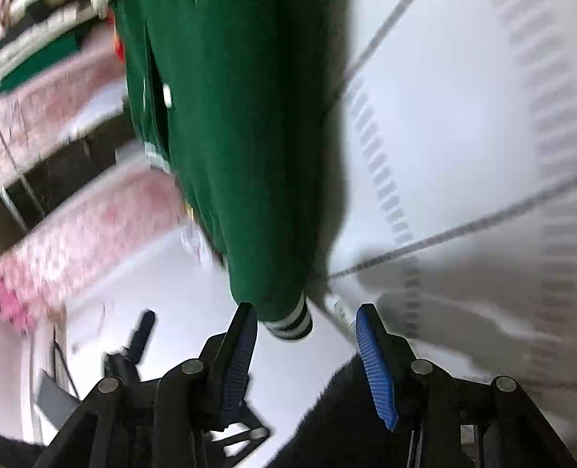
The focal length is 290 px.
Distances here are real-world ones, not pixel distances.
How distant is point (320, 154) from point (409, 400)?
0.111m

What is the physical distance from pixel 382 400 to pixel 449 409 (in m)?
0.025

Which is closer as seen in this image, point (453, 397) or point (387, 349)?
point (453, 397)

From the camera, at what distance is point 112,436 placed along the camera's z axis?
48mm

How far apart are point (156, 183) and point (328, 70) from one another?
87.69 inches

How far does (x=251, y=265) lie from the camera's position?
15.2 cm

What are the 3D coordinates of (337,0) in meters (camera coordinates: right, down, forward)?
(0.015, -0.080, 0.073)

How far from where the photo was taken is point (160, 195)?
2086 mm

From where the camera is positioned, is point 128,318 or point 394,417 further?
point 128,318

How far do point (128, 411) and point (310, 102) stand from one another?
0.130m

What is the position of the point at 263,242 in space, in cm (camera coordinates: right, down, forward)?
(-1.2, 0.4, 14.1)

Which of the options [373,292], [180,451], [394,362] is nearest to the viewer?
[180,451]

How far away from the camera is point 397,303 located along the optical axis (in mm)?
140

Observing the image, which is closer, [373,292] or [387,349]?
[387,349]

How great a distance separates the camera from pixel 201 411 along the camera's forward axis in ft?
0.215

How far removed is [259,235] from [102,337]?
6.900ft

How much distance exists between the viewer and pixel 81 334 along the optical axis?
163.5 centimetres

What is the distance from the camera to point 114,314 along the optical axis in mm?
1749

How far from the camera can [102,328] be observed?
1.670 metres

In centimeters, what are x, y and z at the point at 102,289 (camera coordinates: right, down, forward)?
(-153.0, 45.2, 194.7)

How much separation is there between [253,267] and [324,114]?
0.086m

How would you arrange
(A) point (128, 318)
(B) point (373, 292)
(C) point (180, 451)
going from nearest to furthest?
(C) point (180, 451) < (B) point (373, 292) < (A) point (128, 318)

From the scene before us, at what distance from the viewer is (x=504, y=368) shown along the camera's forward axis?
85mm
